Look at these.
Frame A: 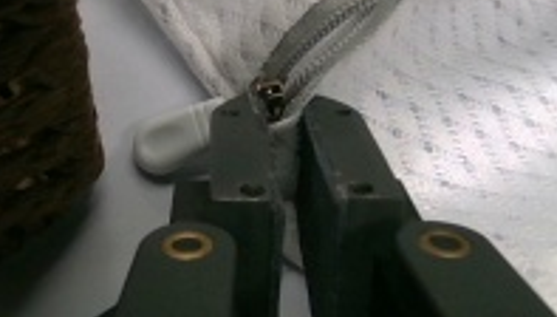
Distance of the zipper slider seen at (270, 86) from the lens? 10.0 centimeters
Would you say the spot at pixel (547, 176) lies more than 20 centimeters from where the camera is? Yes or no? No
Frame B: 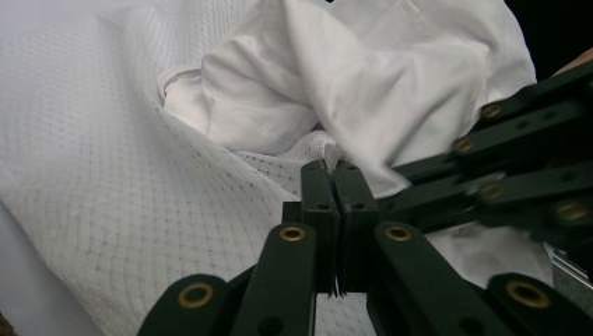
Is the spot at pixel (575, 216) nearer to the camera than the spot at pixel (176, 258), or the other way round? The spot at pixel (575, 216)
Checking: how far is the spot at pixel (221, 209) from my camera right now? 16.6 centimeters
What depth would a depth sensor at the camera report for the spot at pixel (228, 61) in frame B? 18.2 centimeters
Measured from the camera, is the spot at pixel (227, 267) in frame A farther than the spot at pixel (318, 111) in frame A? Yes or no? No
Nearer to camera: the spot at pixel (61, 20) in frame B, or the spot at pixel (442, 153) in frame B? The spot at pixel (442, 153) in frame B
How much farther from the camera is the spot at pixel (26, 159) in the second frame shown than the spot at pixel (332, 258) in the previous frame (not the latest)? 10.2 centimeters
